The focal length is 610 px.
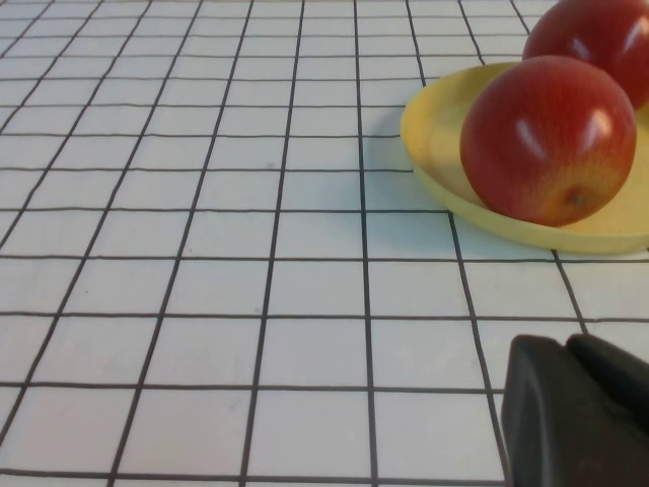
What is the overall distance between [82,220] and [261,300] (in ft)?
0.395

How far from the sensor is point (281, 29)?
0.524 metres

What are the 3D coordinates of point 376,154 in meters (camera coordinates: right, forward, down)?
(0.035, 0.379, -0.060)

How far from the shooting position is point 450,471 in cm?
22.5

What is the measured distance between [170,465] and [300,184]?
0.181 metres

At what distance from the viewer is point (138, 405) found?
0.818 ft

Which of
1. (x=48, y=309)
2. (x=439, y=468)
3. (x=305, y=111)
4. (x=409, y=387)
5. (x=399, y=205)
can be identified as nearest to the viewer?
(x=439, y=468)

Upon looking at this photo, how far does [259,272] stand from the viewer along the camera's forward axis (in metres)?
0.305

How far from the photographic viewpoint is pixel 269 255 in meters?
0.314

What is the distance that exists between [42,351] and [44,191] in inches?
4.92

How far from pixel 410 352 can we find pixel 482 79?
23.0cm

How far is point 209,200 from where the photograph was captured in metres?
0.350

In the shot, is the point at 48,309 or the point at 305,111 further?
the point at 305,111

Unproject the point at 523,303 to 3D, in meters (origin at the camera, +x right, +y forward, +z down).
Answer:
(0.094, 0.285, 0.024)

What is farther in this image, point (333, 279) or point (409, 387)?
point (333, 279)

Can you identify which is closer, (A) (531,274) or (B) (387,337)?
(B) (387,337)

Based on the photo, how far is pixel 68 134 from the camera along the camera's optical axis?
40.7cm

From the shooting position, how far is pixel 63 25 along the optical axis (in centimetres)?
54.2

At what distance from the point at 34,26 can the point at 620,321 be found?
0.520 meters

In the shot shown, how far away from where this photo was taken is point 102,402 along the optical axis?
0.251 metres

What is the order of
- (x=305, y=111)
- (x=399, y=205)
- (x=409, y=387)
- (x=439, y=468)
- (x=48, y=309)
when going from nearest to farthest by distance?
(x=439, y=468), (x=409, y=387), (x=48, y=309), (x=399, y=205), (x=305, y=111)

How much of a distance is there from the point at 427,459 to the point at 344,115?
9.99 inches

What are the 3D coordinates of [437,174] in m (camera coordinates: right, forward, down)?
(0.068, 0.358, -0.046)
